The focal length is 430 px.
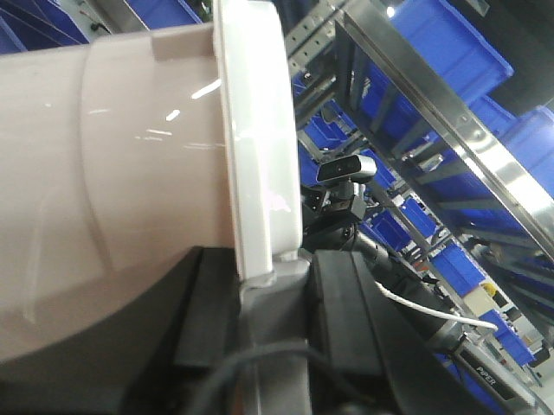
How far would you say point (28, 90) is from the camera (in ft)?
0.382

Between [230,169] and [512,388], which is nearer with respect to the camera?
[230,169]

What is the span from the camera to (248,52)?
3.76 inches

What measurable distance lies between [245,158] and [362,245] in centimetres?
47.6

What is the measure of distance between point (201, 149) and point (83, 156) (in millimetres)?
30

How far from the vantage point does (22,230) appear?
0.109 metres

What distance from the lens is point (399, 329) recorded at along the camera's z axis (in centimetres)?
8.1

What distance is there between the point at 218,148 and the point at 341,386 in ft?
0.204

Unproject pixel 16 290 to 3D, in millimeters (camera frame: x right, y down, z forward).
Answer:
(-64, 26, 110)

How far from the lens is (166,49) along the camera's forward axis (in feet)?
0.382

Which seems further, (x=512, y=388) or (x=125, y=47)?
(x=512, y=388)

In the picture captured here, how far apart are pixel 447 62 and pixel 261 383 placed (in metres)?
1.075

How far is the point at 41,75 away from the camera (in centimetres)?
11.9

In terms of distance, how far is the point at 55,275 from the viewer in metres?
0.111

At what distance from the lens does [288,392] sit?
0.100m

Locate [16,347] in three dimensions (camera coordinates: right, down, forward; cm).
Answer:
(-6.4, 4.1, 11.1)

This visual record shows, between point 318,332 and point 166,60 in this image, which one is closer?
point 318,332

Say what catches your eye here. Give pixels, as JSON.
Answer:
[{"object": "bin", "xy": [488, 116]}]
